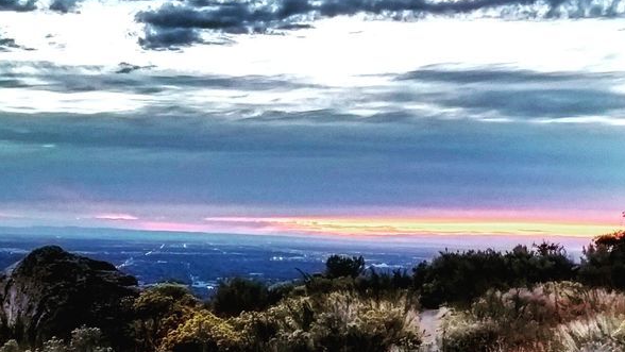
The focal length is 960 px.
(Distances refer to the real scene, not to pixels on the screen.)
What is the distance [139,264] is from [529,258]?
724cm

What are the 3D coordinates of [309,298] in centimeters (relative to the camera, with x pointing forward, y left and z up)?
(1429, 3, -181)

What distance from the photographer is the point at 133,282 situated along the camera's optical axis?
1307 centimetres

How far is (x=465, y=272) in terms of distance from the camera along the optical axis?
17.2 m

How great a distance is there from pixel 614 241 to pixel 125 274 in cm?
1503

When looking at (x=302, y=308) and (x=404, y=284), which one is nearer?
(x=302, y=308)

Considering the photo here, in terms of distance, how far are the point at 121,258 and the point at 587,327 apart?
767 centimetres

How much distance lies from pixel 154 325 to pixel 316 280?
7.13 metres

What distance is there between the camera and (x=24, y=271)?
1294cm

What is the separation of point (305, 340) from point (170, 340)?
146 cm

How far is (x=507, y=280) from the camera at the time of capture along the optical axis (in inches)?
657

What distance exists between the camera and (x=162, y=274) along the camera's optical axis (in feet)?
52.8

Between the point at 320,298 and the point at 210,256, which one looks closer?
the point at 320,298

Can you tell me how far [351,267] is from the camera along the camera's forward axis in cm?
2015

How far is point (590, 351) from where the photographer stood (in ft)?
22.8

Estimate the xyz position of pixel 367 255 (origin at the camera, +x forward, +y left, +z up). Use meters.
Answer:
(21.33, -1.23, -1.78)

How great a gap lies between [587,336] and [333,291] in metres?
7.87

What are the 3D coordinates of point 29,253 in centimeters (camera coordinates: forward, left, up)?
(1326, 370, -103)

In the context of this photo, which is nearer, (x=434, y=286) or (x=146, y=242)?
(x=434, y=286)

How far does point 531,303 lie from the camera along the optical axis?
12761 millimetres

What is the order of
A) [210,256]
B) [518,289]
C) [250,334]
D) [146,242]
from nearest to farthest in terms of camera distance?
[250,334], [518,289], [210,256], [146,242]

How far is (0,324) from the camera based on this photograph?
41.2 ft

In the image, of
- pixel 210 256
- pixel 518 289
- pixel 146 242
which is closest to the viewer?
pixel 518 289
